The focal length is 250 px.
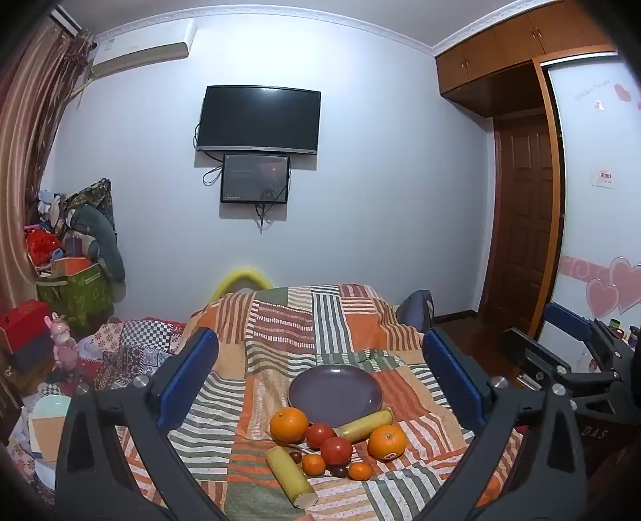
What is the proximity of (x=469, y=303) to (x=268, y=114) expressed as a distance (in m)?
2.386

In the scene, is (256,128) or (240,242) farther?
(240,242)

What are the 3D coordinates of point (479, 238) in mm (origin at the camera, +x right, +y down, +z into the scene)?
(1494, -192, 1982)

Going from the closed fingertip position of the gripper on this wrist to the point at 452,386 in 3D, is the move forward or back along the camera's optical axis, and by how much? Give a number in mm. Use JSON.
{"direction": "back", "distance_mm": 50}

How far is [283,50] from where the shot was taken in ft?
4.004

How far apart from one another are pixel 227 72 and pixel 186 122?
432 millimetres

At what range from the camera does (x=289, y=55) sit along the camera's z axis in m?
1.241

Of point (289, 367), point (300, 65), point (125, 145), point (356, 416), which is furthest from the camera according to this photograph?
point (300, 65)

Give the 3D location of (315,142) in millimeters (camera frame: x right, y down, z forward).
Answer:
(-33, -699, 1376)

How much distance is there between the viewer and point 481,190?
187.9 centimetres

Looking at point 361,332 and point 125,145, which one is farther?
point 125,145

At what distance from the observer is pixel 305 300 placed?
0.834 m

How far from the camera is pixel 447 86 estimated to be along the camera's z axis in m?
1.461

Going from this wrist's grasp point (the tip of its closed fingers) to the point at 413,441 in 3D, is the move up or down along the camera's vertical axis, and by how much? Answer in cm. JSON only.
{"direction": "down", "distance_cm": 27.2}

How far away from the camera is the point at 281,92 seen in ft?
4.081

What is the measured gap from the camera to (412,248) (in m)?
1.774

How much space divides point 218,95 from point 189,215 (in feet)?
2.492

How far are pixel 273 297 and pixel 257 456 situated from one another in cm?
54.8

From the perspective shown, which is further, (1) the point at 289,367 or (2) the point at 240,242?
(2) the point at 240,242

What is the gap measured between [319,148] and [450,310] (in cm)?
181.8

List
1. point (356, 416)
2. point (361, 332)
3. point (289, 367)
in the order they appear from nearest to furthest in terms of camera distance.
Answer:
1. point (356, 416)
2. point (289, 367)
3. point (361, 332)

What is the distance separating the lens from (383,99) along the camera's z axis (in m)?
1.472

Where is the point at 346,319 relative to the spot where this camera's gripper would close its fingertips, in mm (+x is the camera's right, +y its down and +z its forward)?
(82, 160, 641)

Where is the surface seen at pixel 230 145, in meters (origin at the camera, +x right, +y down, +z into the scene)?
(-0.520, -0.649, 1.239)

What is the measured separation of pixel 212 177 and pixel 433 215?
1.599 m

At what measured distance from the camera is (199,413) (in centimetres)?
35.1

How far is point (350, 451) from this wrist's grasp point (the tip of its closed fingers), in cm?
29.5
